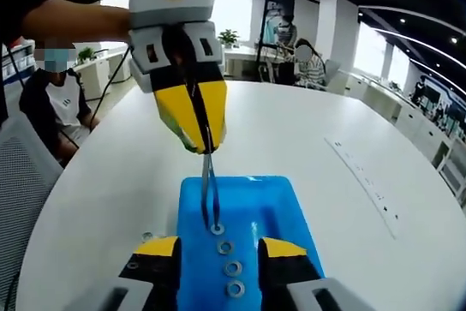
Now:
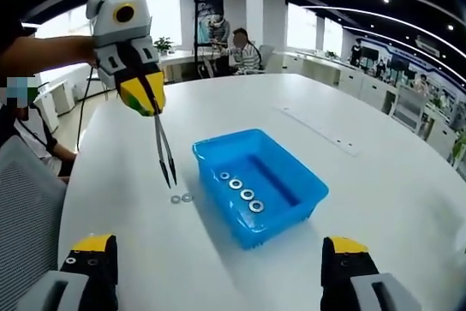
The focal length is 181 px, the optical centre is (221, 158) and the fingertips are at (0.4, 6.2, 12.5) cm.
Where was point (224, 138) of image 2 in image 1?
[235, 180]
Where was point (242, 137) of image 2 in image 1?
[261, 183]
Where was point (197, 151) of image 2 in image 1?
[184, 191]
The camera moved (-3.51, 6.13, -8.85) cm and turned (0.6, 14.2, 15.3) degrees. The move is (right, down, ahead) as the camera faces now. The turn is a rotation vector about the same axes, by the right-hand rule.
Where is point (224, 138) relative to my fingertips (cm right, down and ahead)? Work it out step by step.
In image 1: (235, 180)
Lens distortion: small
Corrected for the turn = (235, 180) rotated by (-0.6, -14.2, -15.3) degrees = (196, 184)
Shift in y = 184 - 138 = 46 px
Pixels from centre = 184 - 158 = 26 px
Depth = (focal length * move down - pixels from centre * move ahead) / shift = (181 * 6.13 - 26 * (-8.85)) / 46 = (1109.53 - (-230.1)) / 46 = 1339.63 / 46 = 29.1 cm
Right of the camera = (x - centre x) * depth / focal length = (224 - 221) * 29.1 / 181 = 0.5 cm
Down from the camera = (y - centre y) * depth / focal length = (138 - 158) * 29.1 / 181 = -3.2 cm
Offset = (right, down, depth) - fingertips = (0.5, -3.2, 29.1) - (0.4, 6.2, 12.5) = (0.1, -9.4, 16.6) cm
If I closed now, would that point be between the fingertips? no
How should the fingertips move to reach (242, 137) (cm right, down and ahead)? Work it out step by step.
In image 1: (261, 183)
Lens distortion: small
Corrected for the turn = (261, 183) rotated by (-0.6, -14.2, -15.3) degrees = (221, 179)
Shift in y = 179 - 137 = 42 px
Pixels from centre = 179 - 158 = 21 px
Depth = (focal length * move down - pixels from centre * move ahead) / shift = (181 * 6.13 - 21 * (-8.85)) / 42 = (1109.53 - (-185.85)) / 42 = 1295.38 / 42 = 30.8 cm
Right of the camera = (x - centre x) * depth / focal length = (242 - 221) * 30.8 / 181 = 3.6 cm
Down from the camera = (y - centre y) * depth / focal length = (137 - 158) * 30.8 / 181 = -3.6 cm
Offset = (right, down, depth) - fingertips = (3.6, -3.6, 30.8) - (0.4, 6.2, 12.5) = (3.2, -9.8, 18.3) cm
If I closed now, would that point be between the fingertips? no
